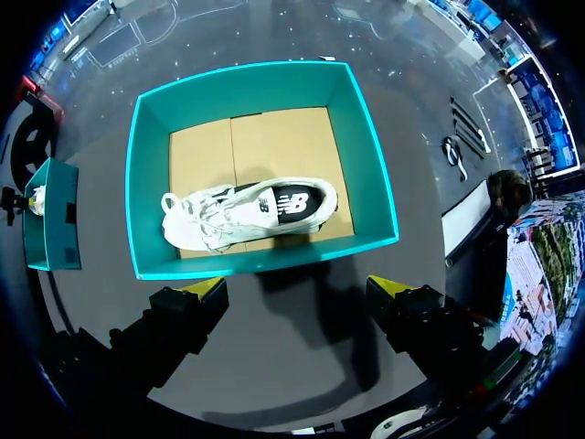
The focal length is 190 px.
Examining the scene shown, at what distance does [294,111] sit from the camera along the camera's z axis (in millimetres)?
377

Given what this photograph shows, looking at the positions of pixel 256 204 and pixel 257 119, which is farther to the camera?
pixel 257 119

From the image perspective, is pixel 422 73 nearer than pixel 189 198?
No

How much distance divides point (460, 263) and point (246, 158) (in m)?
1.98

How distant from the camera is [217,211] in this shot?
10.33 inches

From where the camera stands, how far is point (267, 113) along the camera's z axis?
369mm

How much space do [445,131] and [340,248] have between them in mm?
2027

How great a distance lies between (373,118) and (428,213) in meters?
0.27

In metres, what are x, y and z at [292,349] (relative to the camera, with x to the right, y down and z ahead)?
(-0.008, 0.294, 0.334)

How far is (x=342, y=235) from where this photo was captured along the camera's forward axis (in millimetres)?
365

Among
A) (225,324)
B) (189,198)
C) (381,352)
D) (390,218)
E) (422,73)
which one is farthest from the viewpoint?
(422,73)

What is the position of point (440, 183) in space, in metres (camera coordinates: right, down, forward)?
(1.214, -0.232, 1.307)

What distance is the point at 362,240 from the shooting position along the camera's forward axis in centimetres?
26.8

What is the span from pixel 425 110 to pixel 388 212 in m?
1.87

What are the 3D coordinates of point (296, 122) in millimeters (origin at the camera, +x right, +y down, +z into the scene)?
(0, -185, 376)

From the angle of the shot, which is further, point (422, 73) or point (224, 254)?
point (422, 73)

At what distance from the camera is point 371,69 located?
440 mm

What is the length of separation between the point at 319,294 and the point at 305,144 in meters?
0.30

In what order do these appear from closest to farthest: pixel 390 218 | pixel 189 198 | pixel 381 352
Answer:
pixel 390 218
pixel 189 198
pixel 381 352

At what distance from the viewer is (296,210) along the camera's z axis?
309 millimetres

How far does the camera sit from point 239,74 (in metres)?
0.25

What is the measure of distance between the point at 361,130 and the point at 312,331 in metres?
0.39

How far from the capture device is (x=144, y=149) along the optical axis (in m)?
0.24
